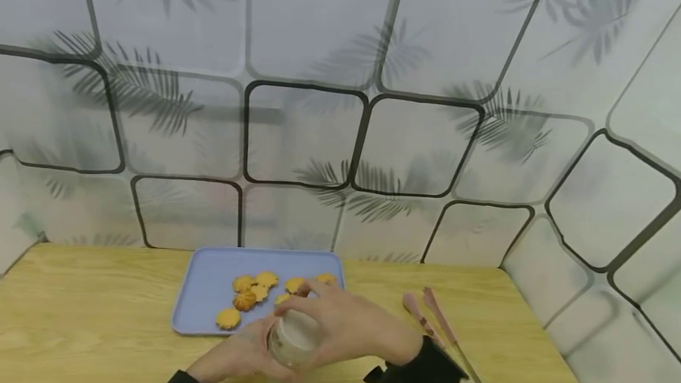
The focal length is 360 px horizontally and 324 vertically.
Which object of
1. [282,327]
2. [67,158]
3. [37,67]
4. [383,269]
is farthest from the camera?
[383,269]

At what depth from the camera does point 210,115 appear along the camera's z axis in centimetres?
55.7

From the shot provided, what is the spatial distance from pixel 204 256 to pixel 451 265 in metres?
0.53

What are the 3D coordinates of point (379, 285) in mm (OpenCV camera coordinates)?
(78, 208, 703)

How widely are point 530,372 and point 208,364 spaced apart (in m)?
0.52

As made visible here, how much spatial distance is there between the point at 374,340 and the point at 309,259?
1.259ft

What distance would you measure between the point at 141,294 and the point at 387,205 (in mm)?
484

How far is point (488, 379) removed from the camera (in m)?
0.57

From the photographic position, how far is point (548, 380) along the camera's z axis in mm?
590

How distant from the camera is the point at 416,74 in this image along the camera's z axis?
0.56 m

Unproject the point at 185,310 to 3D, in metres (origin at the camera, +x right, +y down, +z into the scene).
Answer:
(-0.262, 0.224, 0.573)

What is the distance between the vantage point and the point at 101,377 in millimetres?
457

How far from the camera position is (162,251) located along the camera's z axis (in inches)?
27.20

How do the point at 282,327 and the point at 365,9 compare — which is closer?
the point at 282,327

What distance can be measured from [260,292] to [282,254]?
0.368ft

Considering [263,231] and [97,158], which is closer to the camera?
[97,158]

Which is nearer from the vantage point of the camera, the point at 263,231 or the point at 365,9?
the point at 365,9

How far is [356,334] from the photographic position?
35.9 cm

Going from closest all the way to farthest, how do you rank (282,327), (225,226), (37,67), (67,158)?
(282,327) → (37,67) → (67,158) → (225,226)

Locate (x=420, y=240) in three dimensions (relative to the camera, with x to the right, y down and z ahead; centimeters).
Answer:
(16.8, 11.6, 75.9)

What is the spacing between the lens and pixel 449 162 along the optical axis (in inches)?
25.99

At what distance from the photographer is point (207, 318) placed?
567 millimetres

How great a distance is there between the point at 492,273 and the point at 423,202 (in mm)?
262
